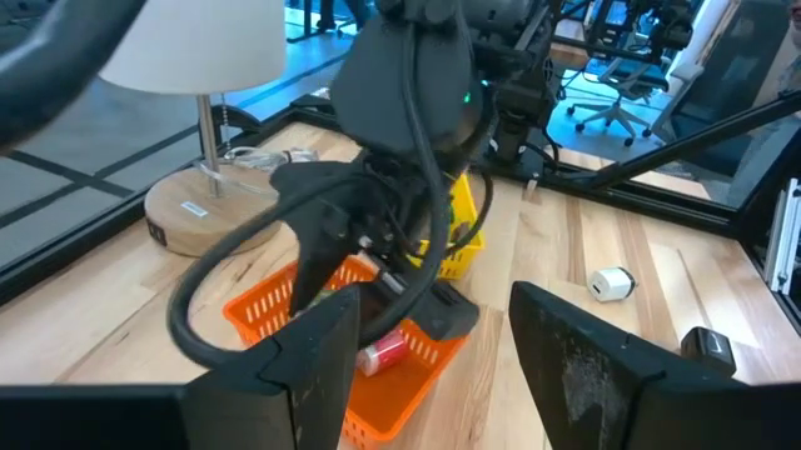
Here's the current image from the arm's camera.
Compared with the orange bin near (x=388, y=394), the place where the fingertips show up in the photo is higher.
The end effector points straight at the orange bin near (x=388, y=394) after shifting 2.2cm to the left and 17.5cm down.
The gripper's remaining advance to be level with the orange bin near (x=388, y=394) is 15.7cm.
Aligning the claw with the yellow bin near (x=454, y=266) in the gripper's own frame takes 4.2cm to the right and 12.5cm down.
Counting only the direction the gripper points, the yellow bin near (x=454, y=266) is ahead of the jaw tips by 28.6cm.
